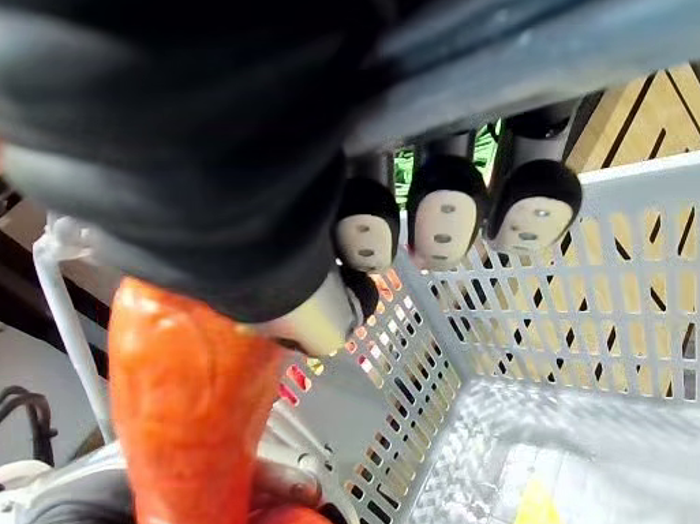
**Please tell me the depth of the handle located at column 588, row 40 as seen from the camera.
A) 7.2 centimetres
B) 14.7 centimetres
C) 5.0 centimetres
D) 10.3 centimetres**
C)

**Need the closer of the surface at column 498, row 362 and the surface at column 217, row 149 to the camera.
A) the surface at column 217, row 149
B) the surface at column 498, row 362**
A)

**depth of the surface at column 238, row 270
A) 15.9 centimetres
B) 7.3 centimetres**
B)

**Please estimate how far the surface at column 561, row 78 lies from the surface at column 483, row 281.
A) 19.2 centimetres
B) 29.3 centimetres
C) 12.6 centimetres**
B)

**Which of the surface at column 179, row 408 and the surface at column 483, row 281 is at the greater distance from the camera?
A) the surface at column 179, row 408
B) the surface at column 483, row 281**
B)

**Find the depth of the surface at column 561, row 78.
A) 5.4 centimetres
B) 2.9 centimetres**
A)

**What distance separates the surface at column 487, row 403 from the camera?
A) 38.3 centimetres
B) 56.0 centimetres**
A)

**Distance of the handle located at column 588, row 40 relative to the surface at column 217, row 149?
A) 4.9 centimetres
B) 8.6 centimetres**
A)

